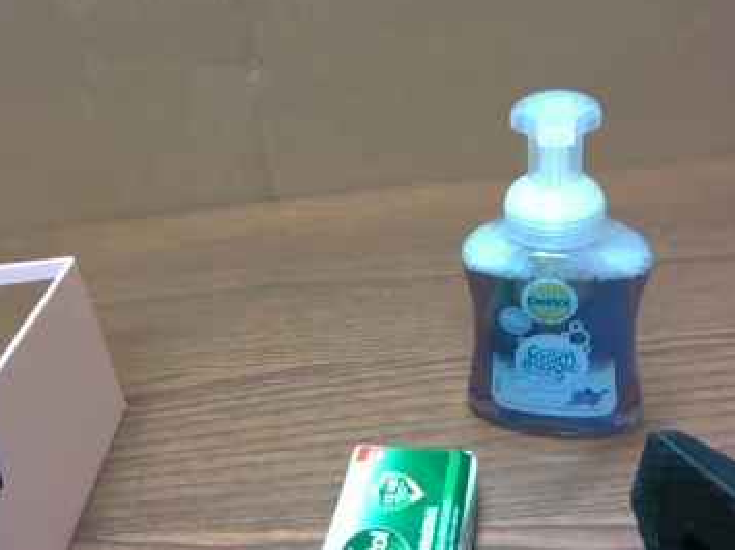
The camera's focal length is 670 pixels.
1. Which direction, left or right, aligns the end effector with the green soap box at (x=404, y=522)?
right
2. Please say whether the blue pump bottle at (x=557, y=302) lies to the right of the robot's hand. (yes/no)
yes
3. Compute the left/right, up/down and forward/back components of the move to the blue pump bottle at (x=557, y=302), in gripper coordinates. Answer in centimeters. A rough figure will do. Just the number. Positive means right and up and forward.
11, -8, 17
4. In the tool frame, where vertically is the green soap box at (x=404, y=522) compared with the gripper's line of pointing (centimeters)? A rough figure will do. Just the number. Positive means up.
-14
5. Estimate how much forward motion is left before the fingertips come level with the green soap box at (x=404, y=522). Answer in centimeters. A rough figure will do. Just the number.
12
